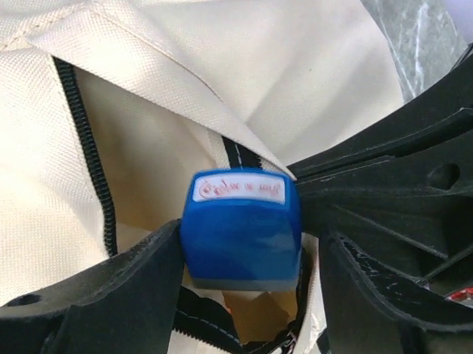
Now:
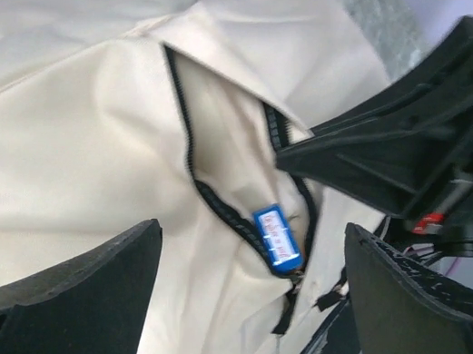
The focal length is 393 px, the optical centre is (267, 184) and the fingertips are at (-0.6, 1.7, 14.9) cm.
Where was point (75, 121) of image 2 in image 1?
out of view
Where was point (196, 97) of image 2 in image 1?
[126, 123]
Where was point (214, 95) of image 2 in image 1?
[156, 117]
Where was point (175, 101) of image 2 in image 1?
[82, 150]
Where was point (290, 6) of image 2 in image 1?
out of view
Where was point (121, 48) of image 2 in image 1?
out of view
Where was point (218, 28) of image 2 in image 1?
[142, 24]
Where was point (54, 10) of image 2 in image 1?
out of view
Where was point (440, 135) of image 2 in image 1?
out of view
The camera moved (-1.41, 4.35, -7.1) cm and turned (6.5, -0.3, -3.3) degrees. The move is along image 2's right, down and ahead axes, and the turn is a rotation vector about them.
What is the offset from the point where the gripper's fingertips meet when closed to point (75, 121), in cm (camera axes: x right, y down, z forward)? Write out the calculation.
In image 1: out of view, so can't triangulate
Depth ≈ 20.9 cm
Right of the camera = (x − centre x) × depth ÷ focal length = (75 − 267) × 20.9 ÷ 393 = -10.2 cm
Down from the camera = (y − centre y) × depth ÷ focal length = (121 − 184) × 20.9 ÷ 393 = -3.4 cm
From the fingertips = (right, down, depth) − fingertips = (-10.2, -3.4, 20.9) − (-0.6, 1.7, 14.9) = (-9.6, -5.1, 6.0) cm
Between the fingers? no
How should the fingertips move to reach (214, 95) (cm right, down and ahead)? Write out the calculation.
In image 1: (156, 117)
Lens distortion: small
Without the rotation = (156, 117) rotated by (-6.5, 0.3, 3.3) degrees = (162, 156)
Shift in y = 156 − 95 = 61 px
Pixels from centre = 156 − 184 = -28 px
Depth = (focal length × move down − pixels from centre × move ahead) ÷ shift = (393 × 4.35 − (-28) × (-7.1)) ÷ 61 = (1709.55 − 198.8) ÷ 61 = 1510.75 ÷ 61 = 24.8 cm
Right of the camera = (x − centre x) × depth ÷ focal length = (214 − 267) × 24.8 ÷ 393 = -3.3 cm
Down from the camera = (y − centre y) × depth ÷ focal length = (95 − 184) × 24.8 ÷ 393 = -5.6 cm
From the fingertips = (right, down, depth) − fingertips = (-3.3, -5.6, 24.8) − (-0.6, 1.7, 14.9) = (-2.7, -7.3, 9.9) cm
Between the fingers? no
